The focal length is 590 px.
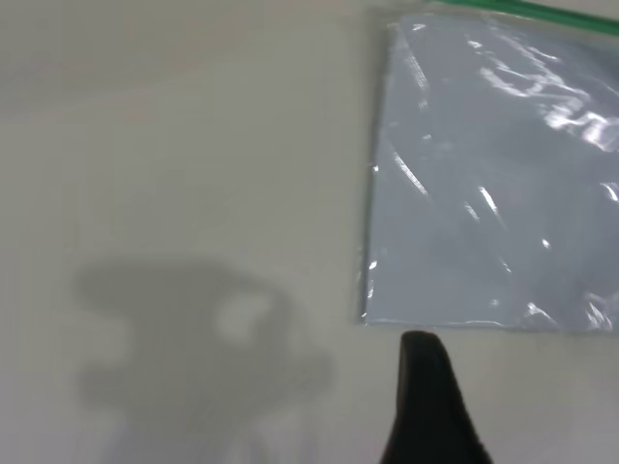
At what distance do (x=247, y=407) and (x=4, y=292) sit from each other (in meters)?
0.171

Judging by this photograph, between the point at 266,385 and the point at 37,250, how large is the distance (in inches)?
6.77

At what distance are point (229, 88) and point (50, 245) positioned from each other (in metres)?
0.159

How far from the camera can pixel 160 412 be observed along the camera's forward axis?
387mm

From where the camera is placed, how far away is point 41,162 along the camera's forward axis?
387 mm

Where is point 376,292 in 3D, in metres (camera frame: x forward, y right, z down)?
(0.422, 0.043, 0.038)

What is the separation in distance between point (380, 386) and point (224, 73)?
246mm

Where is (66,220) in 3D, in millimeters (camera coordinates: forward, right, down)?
(386, -161, -12)

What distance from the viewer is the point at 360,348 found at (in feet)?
1.372

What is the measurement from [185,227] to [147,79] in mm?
104

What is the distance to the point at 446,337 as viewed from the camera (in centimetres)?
43.0

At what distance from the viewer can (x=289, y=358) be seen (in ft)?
1.337

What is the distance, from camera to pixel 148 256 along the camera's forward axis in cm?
39.5

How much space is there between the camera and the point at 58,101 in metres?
0.393

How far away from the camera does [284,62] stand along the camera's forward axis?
0.428 meters

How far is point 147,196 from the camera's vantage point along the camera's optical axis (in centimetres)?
39.8

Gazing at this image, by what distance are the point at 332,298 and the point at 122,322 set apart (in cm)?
14.1

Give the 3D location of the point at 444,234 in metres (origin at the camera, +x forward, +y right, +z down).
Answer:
(0.438, 0.095, -0.003)
